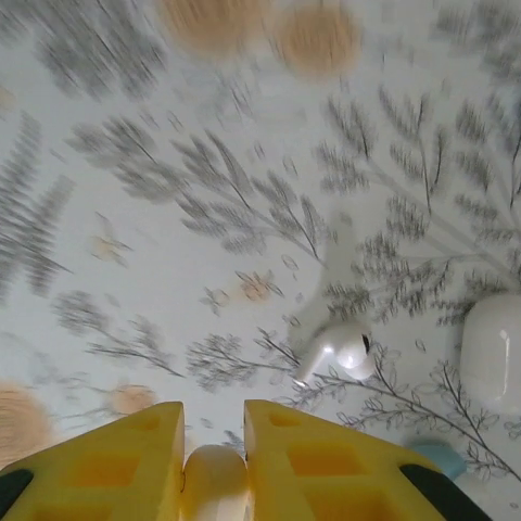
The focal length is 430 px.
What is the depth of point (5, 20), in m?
0.17
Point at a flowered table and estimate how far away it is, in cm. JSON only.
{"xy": [22, 217], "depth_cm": 17.2}
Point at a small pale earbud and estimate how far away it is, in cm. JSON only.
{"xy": [215, 483], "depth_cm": 7.9}
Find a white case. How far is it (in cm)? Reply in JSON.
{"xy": [508, 353], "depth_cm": 15.2}
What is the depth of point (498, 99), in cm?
15.7
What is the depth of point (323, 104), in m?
0.16
